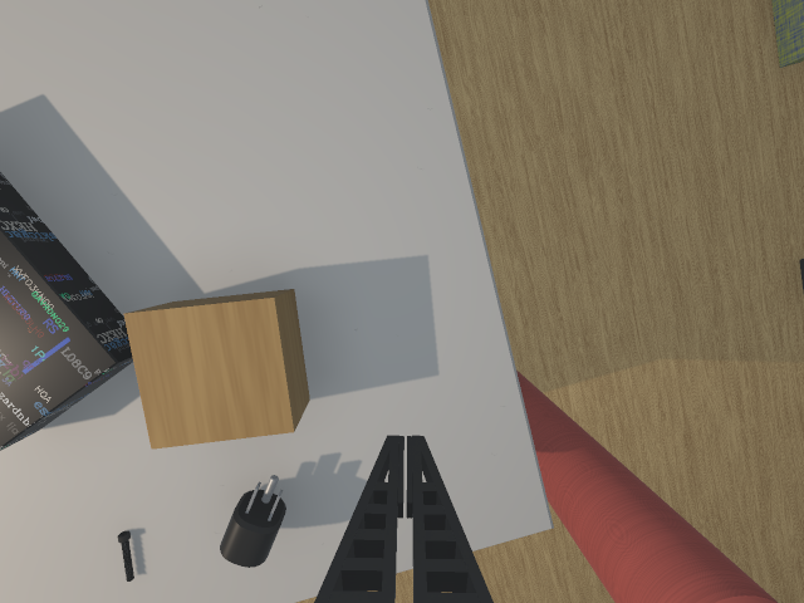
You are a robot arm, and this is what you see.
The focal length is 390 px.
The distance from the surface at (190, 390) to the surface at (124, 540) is 5 inches.
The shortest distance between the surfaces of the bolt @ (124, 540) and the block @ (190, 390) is 3 inches.
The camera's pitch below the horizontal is 82°.
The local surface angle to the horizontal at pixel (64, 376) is 0°.
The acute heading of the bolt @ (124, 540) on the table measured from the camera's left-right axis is 88°.
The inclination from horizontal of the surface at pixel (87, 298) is 90°.
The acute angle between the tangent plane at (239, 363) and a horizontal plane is 0°.
